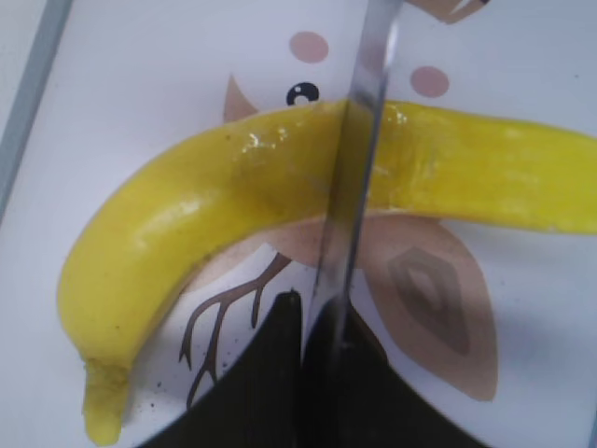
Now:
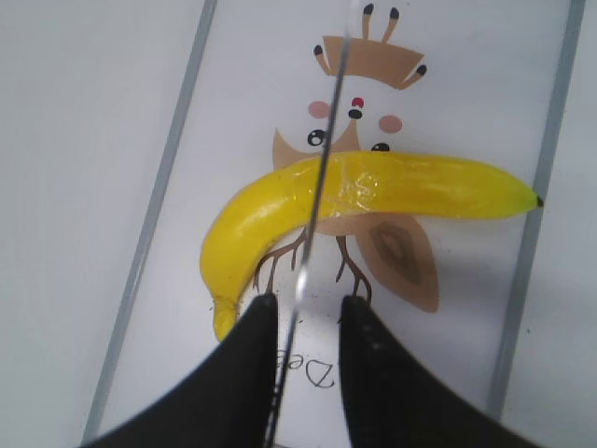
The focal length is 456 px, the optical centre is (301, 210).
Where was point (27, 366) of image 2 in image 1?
out of view
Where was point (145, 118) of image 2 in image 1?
out of view
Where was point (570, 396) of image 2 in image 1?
out of view
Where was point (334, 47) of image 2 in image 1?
out of view
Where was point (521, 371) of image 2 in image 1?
out of view
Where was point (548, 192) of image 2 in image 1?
out of view
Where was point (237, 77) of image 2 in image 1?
out of view
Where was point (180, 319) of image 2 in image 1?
[18, 405]
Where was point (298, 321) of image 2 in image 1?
hidden
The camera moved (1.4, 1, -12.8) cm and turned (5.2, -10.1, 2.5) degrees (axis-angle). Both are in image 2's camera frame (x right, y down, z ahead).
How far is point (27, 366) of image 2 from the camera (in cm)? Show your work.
Match in image 1: out of view, so can't triangulate
Depth by eye ≈ 28.7 cm
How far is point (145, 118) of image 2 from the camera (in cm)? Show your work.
Match in image 1: out of view, so can't triangulate
Depth by eye ≈ 29.4 cm
